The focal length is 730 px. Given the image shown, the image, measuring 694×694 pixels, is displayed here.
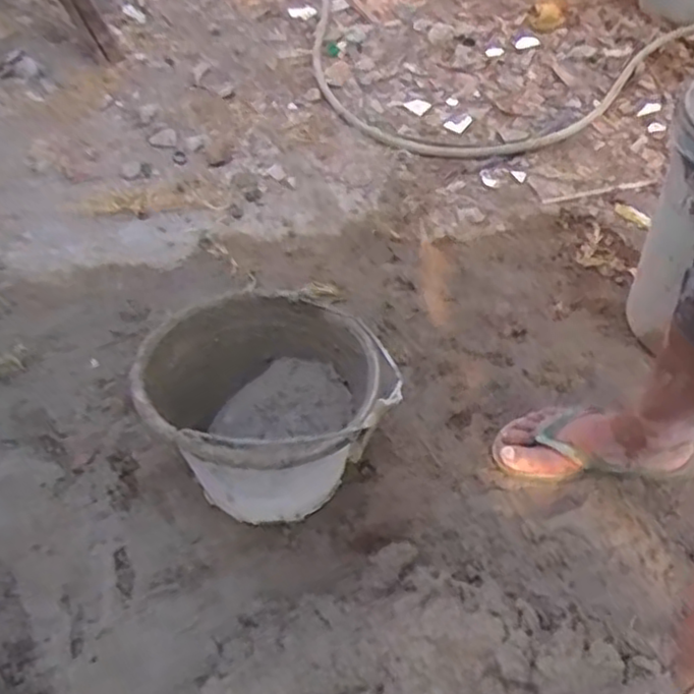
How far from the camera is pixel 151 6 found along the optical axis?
205.8 centimetres

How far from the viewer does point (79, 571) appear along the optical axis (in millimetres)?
954

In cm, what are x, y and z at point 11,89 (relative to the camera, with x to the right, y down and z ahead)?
(-77.1, -59.3, 168.8)

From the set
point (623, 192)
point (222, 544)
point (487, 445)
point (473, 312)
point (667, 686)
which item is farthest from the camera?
point (623, 192)

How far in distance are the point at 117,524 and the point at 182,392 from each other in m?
0.199

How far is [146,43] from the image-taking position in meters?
1.912

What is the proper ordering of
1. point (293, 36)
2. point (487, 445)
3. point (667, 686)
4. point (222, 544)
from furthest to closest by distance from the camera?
point (293, 36)
point (487, 445)
point (222, 544)
point (667, 686)

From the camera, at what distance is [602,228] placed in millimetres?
1375

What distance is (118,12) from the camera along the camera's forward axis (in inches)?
77.01

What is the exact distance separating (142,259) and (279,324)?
46.7cm

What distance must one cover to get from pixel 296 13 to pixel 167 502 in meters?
1.602

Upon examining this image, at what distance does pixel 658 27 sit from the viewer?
6.078ft

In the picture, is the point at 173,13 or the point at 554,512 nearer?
the point at 554,512

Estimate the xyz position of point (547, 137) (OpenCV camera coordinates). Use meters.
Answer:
(0.440, -0.457, 1.606)

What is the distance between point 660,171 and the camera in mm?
1484

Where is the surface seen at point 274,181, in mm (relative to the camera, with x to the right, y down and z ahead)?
(-151, -343, 1525)

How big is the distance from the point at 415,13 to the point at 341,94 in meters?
0.507

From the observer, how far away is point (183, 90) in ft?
5.613

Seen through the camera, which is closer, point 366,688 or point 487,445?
point 366,688

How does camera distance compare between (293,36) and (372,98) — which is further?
(293,36)

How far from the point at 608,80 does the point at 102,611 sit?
5.116 ft

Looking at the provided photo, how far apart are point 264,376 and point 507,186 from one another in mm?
739

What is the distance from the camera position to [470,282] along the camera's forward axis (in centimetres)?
128.2
